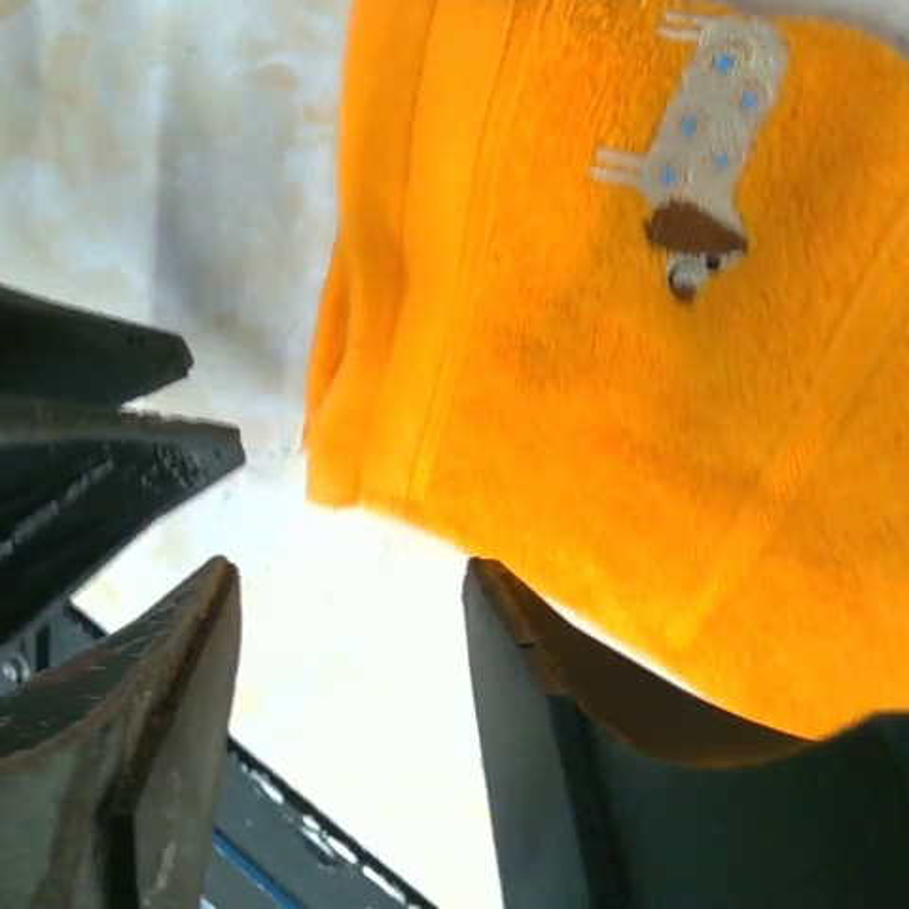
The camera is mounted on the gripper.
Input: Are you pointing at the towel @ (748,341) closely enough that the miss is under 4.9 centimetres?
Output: no
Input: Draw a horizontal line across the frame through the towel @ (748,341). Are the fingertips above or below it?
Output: Below.
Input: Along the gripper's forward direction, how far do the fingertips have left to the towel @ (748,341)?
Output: About 0.035 metres.
